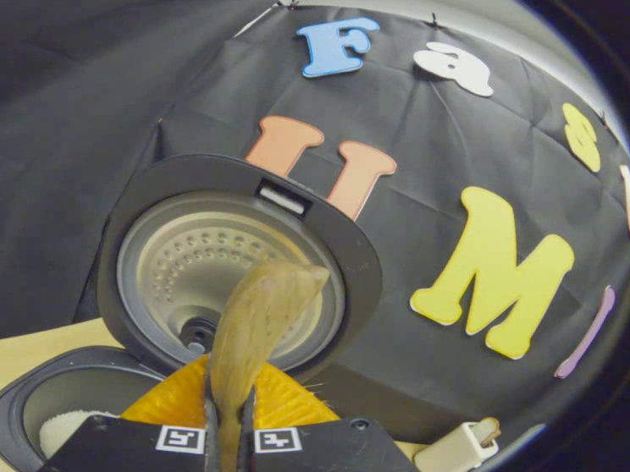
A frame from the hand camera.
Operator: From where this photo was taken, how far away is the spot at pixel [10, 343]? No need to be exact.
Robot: Roughly 0.19 metres
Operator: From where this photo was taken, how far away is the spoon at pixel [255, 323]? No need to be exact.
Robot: Roughly 0.09 metres
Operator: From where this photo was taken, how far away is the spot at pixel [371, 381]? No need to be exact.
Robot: Roughly 0.48 metres
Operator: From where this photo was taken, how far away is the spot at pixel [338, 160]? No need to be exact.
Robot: Roughly 0.61 metres
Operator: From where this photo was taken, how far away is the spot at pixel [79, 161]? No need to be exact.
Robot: Roughly 0.50 metres
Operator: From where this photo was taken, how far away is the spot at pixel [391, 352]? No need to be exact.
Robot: Roughly 0.49 metres
